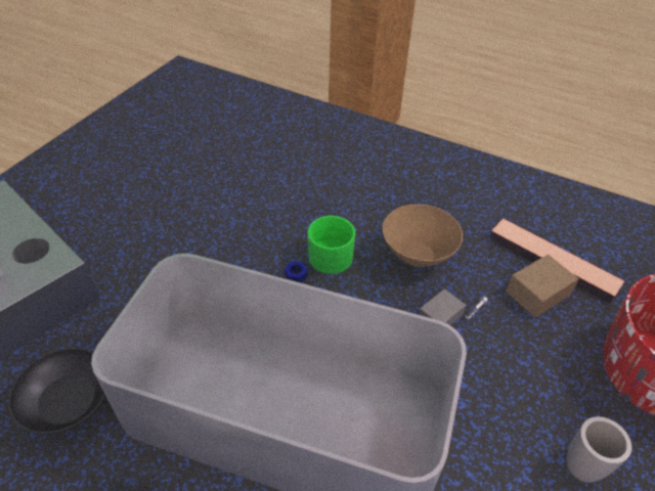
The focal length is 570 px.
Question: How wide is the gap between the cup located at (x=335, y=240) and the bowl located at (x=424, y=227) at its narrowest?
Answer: Roughly 0.036 metres

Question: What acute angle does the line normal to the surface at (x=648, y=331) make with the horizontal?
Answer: Roughly 90°

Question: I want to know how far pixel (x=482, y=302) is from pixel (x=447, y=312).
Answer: Roughly 0.057 metres

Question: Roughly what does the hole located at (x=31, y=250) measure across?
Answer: Roughly 0.042 metres

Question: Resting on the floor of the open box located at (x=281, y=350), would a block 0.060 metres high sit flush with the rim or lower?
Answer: Yes

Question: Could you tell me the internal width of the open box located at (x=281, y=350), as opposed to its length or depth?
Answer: Roughly 0.158 metres

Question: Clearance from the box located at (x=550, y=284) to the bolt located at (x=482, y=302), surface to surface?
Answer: Roughly 0.034 metres

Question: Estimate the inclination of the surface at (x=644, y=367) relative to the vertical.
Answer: Roughly 3°

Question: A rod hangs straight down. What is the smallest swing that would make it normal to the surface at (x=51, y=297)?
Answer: Roughly 90°

